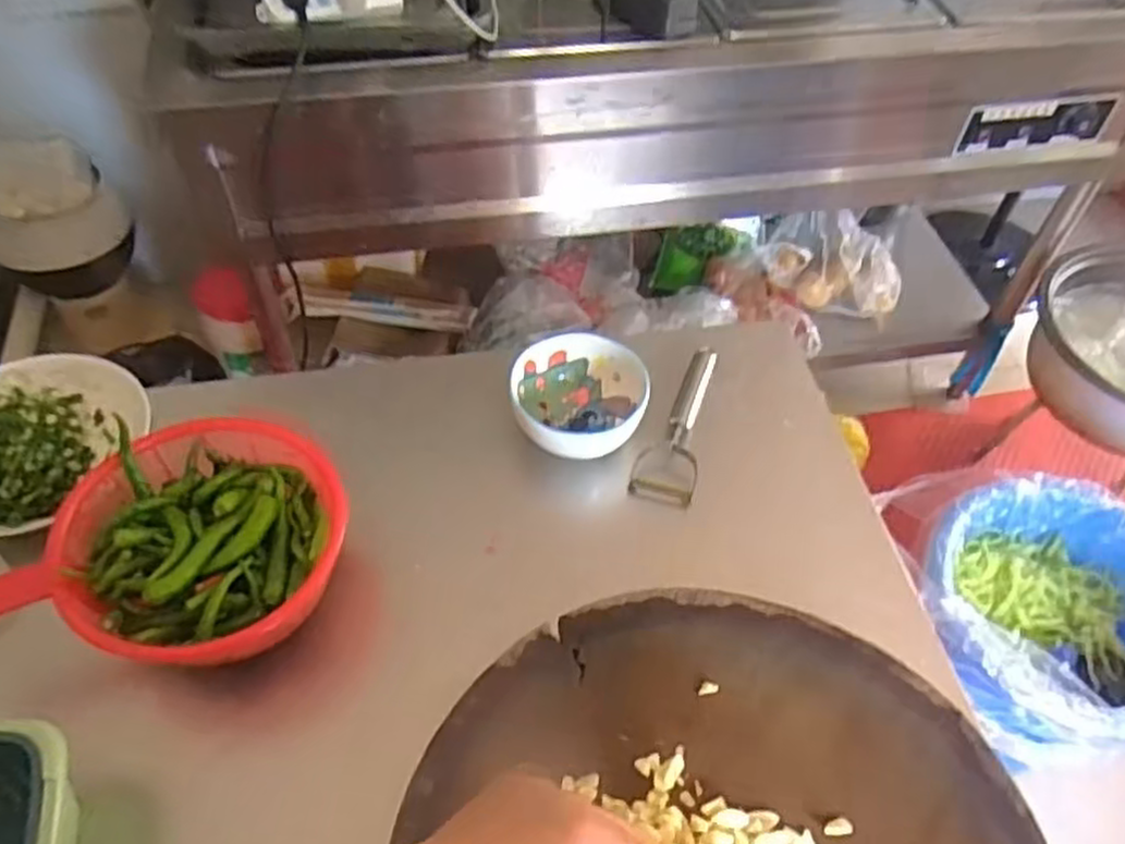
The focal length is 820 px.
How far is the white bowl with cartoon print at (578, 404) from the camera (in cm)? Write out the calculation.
Opposite edges: (509, 396), (650, 396)
Actual span: about 11.9 cm
Span in pixels = 650 - 509 = 141 px
Distance = focal length * actual span / span in pixels = 820 * 11.9 / 141 = 69.2 cm
